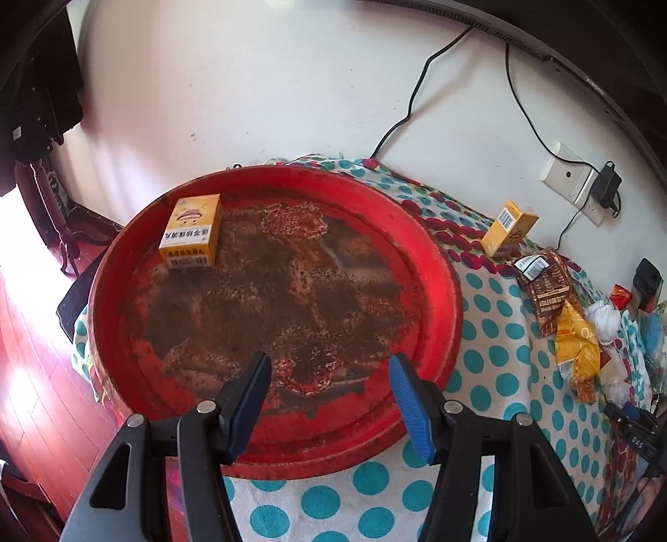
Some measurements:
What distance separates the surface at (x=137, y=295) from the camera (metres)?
0.194
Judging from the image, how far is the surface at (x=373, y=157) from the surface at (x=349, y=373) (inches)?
15.0
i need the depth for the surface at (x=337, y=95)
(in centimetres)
35.0
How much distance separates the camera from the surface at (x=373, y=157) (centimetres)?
41.3
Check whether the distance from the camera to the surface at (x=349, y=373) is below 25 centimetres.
yes
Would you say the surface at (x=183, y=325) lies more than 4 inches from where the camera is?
yes
